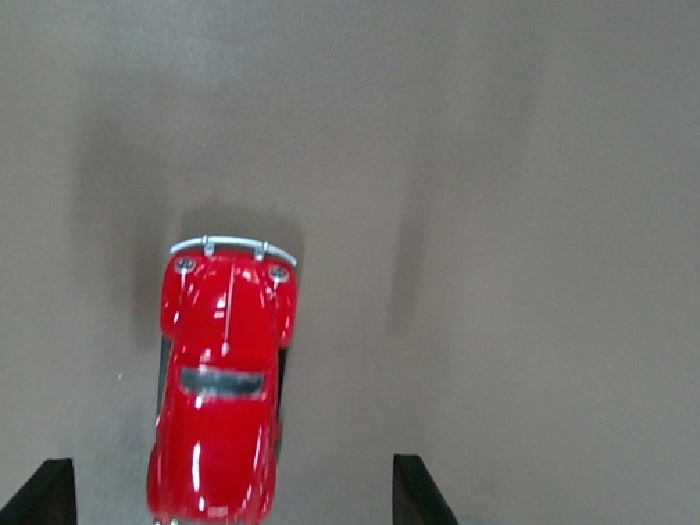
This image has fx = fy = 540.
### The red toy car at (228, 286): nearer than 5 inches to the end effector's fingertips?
yes

